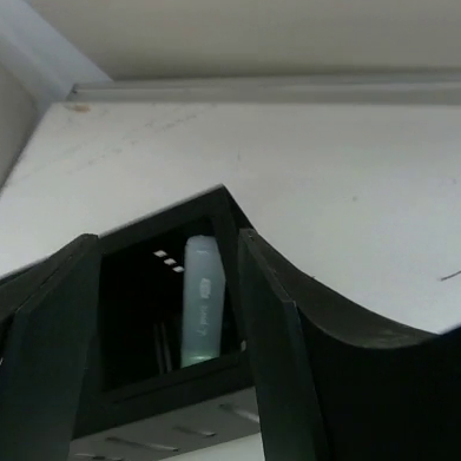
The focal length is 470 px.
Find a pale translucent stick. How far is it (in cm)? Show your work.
Pixel: (202, 301)
Endpoints: (182, 300), (222, 302)
Size in pixels = sqrt((222 - 182)**2 + (302 - 300)**2) = 40 px
True size ~ 2.3 cm
Depth = focal length * true size / size in pixels = 470 * 2.3 / 40 = 27.0 cm
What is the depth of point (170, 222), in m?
0.262
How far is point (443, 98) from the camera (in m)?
0.380
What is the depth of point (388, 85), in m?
0.413
